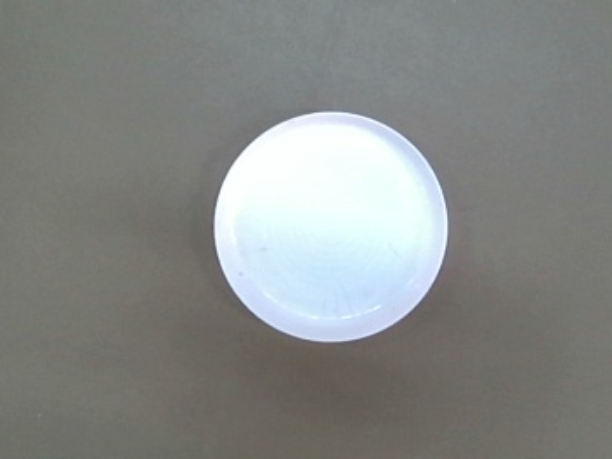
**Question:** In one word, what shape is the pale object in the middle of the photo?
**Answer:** Round

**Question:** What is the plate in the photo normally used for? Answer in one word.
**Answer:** Eating

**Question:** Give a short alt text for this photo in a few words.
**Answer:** White plate on a plain grey surface

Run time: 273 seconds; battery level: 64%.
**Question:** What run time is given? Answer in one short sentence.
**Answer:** The run time is 273 seconds.

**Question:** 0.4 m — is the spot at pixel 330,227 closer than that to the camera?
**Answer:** No.

